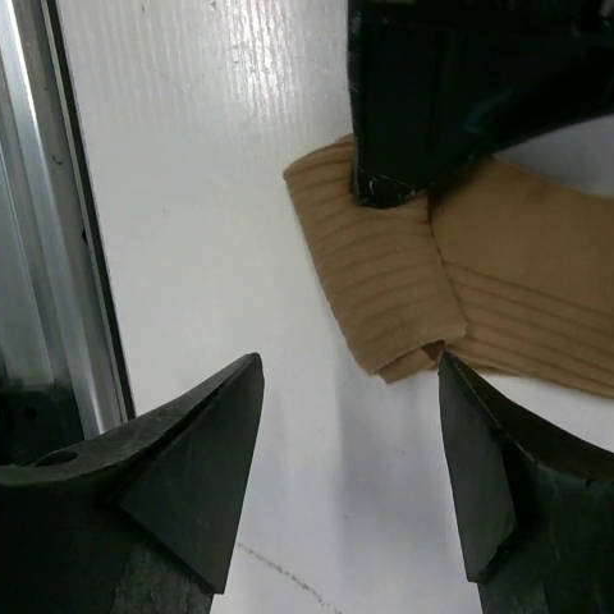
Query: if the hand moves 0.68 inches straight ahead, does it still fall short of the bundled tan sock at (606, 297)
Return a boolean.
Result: True
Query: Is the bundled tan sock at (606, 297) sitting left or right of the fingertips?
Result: Right.
